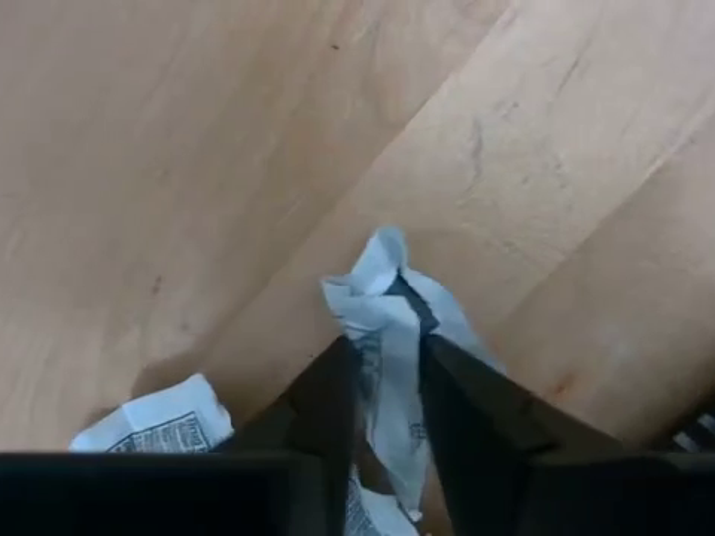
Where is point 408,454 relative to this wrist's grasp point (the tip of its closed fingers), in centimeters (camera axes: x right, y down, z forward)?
(0.5, 2.4, 0.1)

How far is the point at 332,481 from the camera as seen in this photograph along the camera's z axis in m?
0.06

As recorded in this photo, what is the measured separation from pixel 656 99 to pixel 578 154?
18mm

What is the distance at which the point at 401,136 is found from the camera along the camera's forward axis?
0.313 feet

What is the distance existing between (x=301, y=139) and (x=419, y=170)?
0.080ft

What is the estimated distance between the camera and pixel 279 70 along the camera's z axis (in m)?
0.09

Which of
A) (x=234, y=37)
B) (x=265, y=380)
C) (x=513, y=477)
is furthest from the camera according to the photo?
(x=265, y=380)

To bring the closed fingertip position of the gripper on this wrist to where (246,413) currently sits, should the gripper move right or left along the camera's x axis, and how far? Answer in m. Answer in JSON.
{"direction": "left", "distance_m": 0.032}

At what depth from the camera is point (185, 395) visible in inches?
4.03

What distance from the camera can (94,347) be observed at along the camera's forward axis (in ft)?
0.33

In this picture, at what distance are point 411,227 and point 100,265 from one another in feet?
0.21

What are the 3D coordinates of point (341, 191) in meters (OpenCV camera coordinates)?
(-0.003, -0.015, 0.097)

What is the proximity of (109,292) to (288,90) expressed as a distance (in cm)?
5.5

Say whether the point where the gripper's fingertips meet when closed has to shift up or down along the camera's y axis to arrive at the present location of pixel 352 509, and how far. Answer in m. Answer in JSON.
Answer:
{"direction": "down", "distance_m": 0.036}

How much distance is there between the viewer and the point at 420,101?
9.4cm

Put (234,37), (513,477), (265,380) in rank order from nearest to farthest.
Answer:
(513,477), (234,37), (265,380)

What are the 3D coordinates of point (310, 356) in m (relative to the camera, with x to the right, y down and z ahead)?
(-0.011, 0.020, 0.108)

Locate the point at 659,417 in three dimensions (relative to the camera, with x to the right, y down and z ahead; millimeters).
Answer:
(77, 38, 124)

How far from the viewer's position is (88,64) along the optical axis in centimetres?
8.5

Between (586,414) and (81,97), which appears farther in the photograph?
(586,414)

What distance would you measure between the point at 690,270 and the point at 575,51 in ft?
0.19

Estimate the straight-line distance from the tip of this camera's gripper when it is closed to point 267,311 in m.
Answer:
0.03

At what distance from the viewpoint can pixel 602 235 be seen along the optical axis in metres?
0.11

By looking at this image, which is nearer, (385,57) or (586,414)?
(385,57)

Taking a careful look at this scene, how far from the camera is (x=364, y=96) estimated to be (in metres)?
0.09

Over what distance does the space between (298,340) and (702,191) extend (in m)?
0.09

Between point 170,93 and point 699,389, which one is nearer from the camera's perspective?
point 170,93
